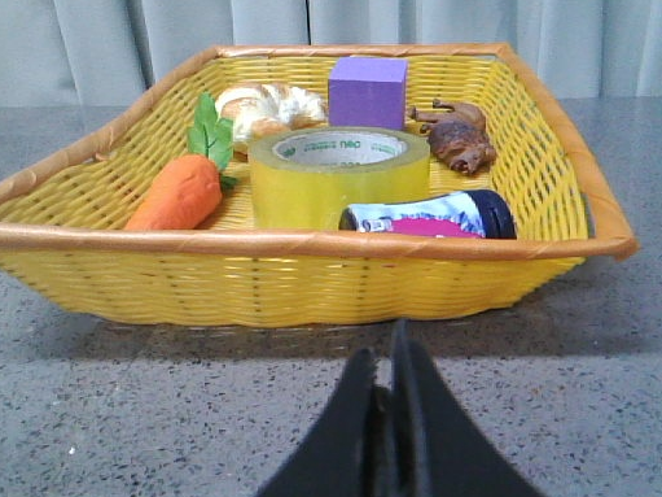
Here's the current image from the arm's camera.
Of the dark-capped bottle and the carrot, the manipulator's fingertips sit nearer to the dark-capped bottle.
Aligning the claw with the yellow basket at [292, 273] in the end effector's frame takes 0.04 metres to the left and 0.04 metres down.
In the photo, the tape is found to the left of the gripper.
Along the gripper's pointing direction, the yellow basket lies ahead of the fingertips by 0.14 metres.
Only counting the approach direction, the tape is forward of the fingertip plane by 0.23 metres.
